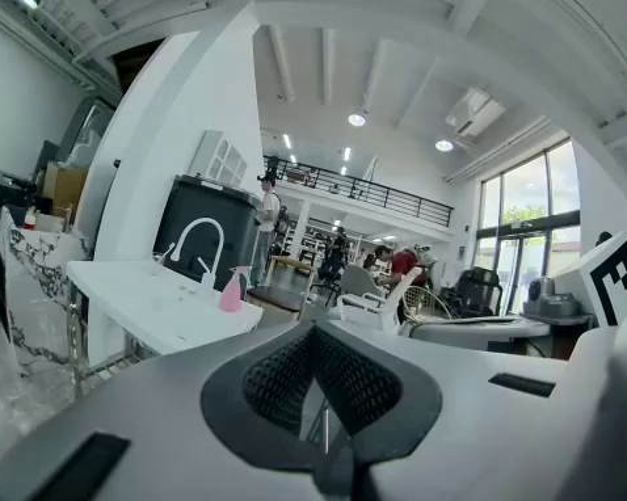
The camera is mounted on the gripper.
Find the depth of the bottle at (232, 287).
(A) 10.4 feet
(B) 5.2 feet
(C) 2.6 feet
Answer: C
Camera-to-point at (395, 177) range?
(A) 12.5 feet
(B) 20.8 feet
(C) 34.6 feet
(D) 7.5 feet
Answer: B
Can you measure the point at (274, 113) to the bottle at (232, 287)?
(A) 23.7 feet
(B) 15.7 feet
(C) 10.4 feet
(D) 35.8 feet
Answer: A
does the camera sit more than 2 feet from the point at (189, 274)
(A) Yes
(B) No
Answer: A
